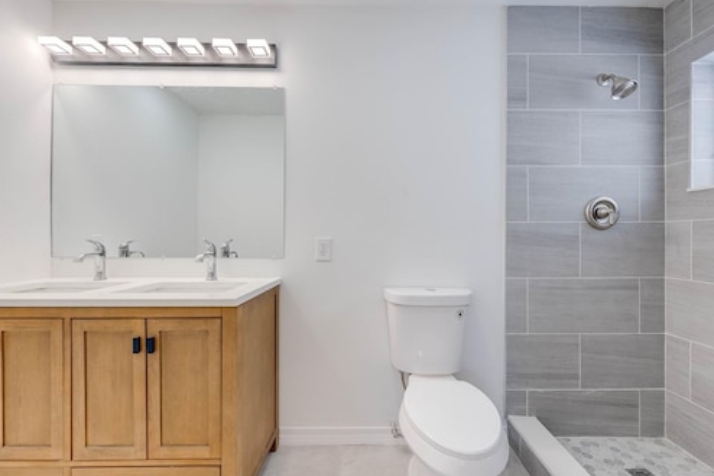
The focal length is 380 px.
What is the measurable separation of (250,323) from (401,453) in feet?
3.28

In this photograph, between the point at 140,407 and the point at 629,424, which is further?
the point at 629,424

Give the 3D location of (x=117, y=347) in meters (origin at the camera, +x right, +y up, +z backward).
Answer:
(-0.79, -0.36, -1.31)

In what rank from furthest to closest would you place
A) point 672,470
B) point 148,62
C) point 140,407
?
point 148,62 > point 672,470 > point 140,407

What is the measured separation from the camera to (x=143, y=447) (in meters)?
1.31

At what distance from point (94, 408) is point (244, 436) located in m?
0.50

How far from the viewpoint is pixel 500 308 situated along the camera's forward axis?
1.88m

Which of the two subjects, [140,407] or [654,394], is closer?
[140,407]

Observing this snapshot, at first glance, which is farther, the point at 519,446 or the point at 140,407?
the point at 519,446

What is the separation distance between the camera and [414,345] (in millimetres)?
1712

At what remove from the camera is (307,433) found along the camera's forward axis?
1.90 meters

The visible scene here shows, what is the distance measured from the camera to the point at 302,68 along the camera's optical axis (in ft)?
6.29

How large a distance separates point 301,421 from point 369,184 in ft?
4.01

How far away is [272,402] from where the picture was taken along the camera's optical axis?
1821 mm

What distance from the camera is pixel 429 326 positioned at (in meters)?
1.70

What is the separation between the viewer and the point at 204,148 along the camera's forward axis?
6.32ft

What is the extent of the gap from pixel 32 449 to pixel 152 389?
431 millimetres

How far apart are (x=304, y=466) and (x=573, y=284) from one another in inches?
60.4

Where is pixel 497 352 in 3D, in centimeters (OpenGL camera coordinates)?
(71, -57, -188)

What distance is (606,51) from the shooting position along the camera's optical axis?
1841 millimetres

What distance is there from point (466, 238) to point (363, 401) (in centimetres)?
96

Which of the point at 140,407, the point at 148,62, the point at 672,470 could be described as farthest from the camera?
the point at 148,62

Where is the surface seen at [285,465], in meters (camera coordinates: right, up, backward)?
(-0.32, -1.03, -1.74)
